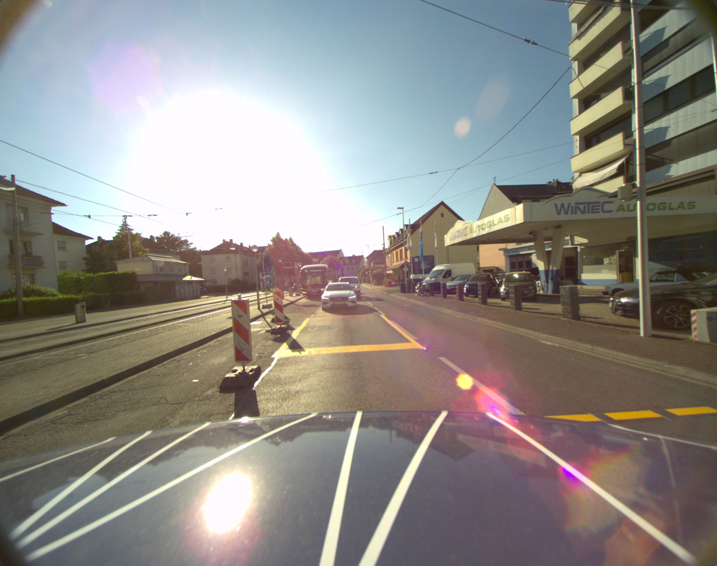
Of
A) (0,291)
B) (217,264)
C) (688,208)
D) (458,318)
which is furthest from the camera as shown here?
(217,264)

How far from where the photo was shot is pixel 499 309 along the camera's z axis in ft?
37.3

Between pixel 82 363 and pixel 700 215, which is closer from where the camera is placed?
pixel 82 363

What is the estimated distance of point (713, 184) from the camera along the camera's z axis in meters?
11.6

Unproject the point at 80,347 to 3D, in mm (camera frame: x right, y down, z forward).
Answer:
(-8954, 1969, 8060)

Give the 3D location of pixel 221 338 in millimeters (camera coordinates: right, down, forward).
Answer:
(-4419, 1687, 8041)

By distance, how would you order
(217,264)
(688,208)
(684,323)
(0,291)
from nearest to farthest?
1. (684,323)
2. (688,208)
3. (0,291)
4. (217,264)

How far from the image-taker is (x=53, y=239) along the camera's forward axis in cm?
2381

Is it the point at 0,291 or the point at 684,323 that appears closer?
the point at 684,323

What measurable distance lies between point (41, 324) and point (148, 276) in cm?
1964

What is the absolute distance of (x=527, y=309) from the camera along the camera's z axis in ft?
35.9

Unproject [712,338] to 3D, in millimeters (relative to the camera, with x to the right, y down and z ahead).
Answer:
(6368, 952, 4543)

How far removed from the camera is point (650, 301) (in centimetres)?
524

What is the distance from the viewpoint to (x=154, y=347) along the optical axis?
22.6 ft

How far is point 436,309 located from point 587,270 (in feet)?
47.8

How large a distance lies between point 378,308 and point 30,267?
98.0ft

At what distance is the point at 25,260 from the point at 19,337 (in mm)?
17950

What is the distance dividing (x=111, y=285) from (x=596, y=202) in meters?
41.0

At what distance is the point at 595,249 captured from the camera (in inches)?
738

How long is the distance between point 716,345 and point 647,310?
3.26 ft

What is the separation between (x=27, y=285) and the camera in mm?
21742

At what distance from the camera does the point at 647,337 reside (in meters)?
5.21

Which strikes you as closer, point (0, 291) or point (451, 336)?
point (451, 336)
